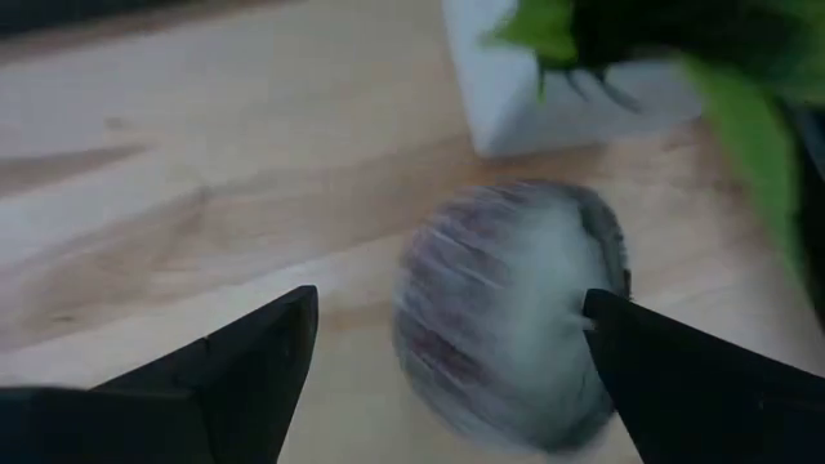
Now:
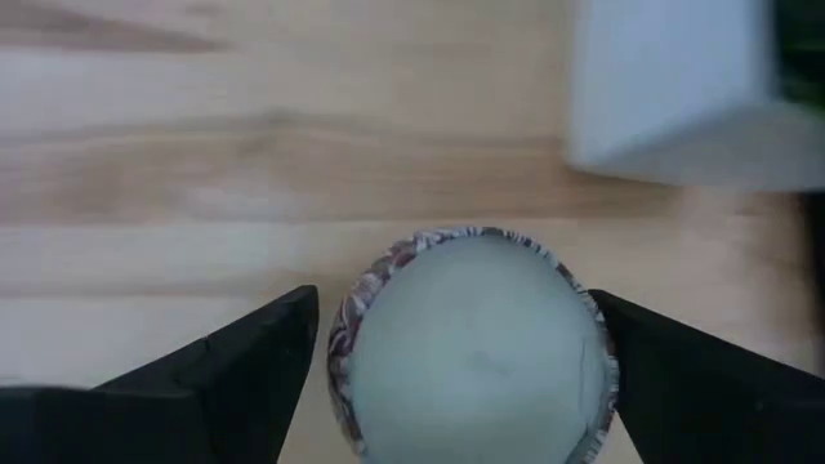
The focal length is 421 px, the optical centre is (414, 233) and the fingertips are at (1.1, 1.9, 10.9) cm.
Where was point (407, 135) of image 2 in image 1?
[327, 173]
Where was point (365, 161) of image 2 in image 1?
[294, 208]
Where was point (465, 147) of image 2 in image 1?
[383, 168]
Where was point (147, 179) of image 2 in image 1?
[103, 281]
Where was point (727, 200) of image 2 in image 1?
[651, 140]
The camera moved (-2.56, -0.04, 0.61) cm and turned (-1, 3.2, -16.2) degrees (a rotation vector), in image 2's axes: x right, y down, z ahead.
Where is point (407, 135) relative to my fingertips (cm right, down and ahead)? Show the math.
Match in image 1: (327, 173)
Lens distortion: small
Corrected for the turn = (327, 173) rotated by (1, -3.2, 16.2) degrees = (324, 139)
Shift in x = 324 − 407 = -83 px
Pixels from centre = 324 − 414 = -90 px
Depth = (focal length × move right − pixels from centre × move ahead) / shift = (421 × (-2.56) − (-90) × 0.61) / (-83) = (-1077.76 − (-54.9)) / (-83) = -1022.86 / (-83) = 12.3 cm
Right of the camera = (x − centre x) × depth / focal length = (407 − 414) × 12.3 / 421 = -0.2 cm
Down from the camera = (y − centre y) × depth / focal length = (135 − 233) × 12.3 / 421 = -2.9 cm
From the fingertips = (right, down, depth) − fingertips = (-0.2, -2.9, 12.3) − (1.1, 1.9, 10.9) = (-1.3, -4.8, 1.4) cm
Between the fingers? no
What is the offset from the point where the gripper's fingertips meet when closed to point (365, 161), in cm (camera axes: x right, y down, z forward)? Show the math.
Match in image 1: (294, 208)
Lens distortion: small
Corrected for the turn = (294, 208) rotated by (1, -3.2, 16.2) degrees = (281, 164)
Shift in x = 281 − 365 = -84 px
Pixels from centre = 281 − 414 = -133 px
Depth = (focal length × move right − pixels from centre × move ahead) / shift = (421 × (-2.56) − (-133) × 0.61) / (-84) = (-1077.76 − (-81.13)) / (-84) = -996.63 / (-84) = 11.9 cm
Right of the camera = (x − centre x) × depth / focal length = (365 − 414) × 11.9 / 421 = -1.4 cm
Down from the camera = (y − centre y) × depth / focal length = (161 − 233) × 11.9 / 421 = -2.0 cm
From the fingertips = (right, down, depth) − fingertips = (-1.4, -2.0, 11.9) − (1.1, 1.9, 10.9) = (-2.5, -3.9, 1.0) cm
Between the fingers? no
